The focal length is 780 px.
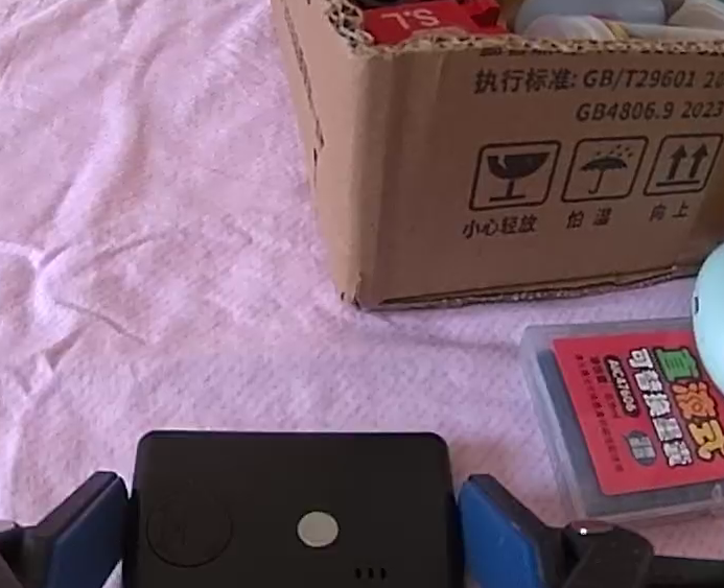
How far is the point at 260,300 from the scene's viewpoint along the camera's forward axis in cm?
20.1

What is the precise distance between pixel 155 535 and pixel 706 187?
159 mm

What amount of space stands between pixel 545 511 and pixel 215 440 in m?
0.074

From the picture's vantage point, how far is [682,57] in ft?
0.519

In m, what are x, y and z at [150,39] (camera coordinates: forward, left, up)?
(0.295, 0.084, 0.104)

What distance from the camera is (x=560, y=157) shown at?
17.3cm

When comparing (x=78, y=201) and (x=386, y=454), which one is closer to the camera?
(x=386, y=454)

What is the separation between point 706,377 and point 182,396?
0.128m

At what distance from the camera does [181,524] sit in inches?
5.44

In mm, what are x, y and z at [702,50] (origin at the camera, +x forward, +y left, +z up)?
(158, -78, 55)

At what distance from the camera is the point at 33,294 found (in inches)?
7.72

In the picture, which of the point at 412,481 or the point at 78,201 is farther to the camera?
the point at 78,201

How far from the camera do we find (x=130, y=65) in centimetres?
27.9

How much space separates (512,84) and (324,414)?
8.5cm

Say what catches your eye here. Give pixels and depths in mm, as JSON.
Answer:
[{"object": "pink cloth", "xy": [54, 251], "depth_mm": 206}, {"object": "red-labelled plastic case", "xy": [702, 429], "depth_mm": 168}]

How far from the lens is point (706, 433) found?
16.8 centimetres

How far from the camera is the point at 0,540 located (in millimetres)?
94

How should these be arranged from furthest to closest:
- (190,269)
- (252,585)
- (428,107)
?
1. (190,269)
2. (428,107)
3. (252,585)
